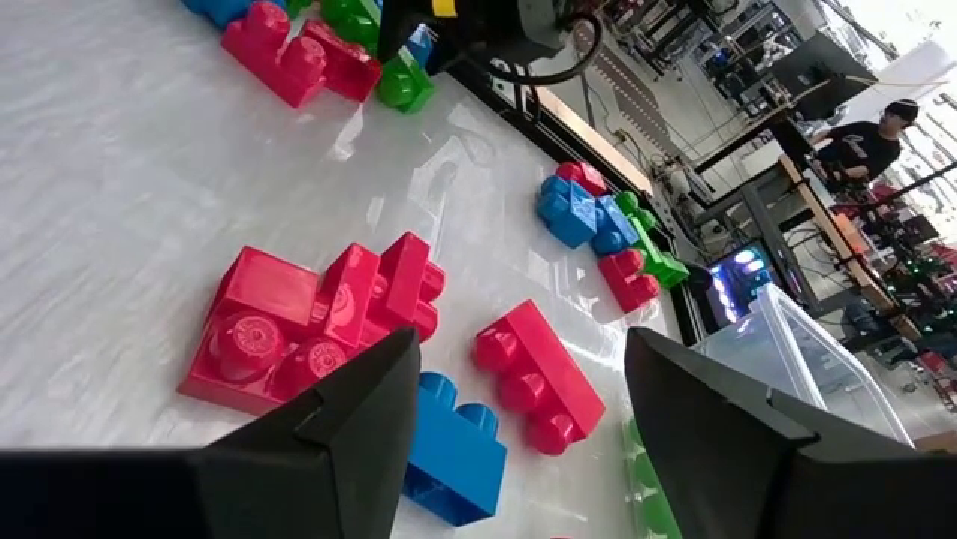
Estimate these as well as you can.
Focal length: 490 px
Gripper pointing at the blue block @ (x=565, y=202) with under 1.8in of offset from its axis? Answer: No.
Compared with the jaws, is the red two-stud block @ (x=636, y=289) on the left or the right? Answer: right
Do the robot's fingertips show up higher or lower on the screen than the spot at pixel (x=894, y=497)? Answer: Higher.
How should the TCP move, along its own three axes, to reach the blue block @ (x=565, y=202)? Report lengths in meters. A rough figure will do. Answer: 0.08 to the right, 0.05 down, 0.39 forward
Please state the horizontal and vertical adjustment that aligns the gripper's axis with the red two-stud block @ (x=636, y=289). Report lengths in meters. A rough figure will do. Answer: 0.16 to the right, 0.14 down
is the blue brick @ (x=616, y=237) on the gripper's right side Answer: Yes.
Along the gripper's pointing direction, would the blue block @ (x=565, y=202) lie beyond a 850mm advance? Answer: No.
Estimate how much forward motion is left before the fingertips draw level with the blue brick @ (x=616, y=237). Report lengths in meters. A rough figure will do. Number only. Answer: 0.41
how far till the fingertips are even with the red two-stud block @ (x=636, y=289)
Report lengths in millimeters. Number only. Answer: 373
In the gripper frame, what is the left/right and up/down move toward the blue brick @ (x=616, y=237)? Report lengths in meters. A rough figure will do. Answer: 0.14 to the right, 0.09 down
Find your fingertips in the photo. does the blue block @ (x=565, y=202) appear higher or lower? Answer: Higher.
